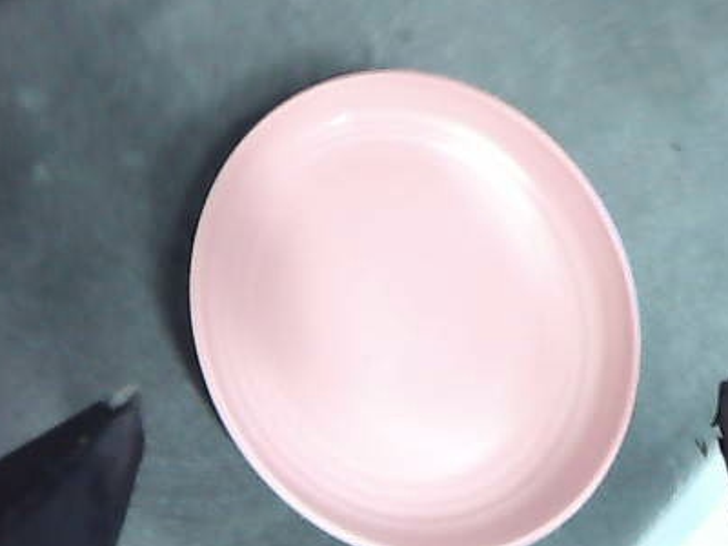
- Can you tell whether the pink plate is broader than 0.3m? Write 1 for yes and 0 for no.
- 0
- Please tell me the depth of the pink plate as seen from the camera. Give it in metres.
- 0.362m
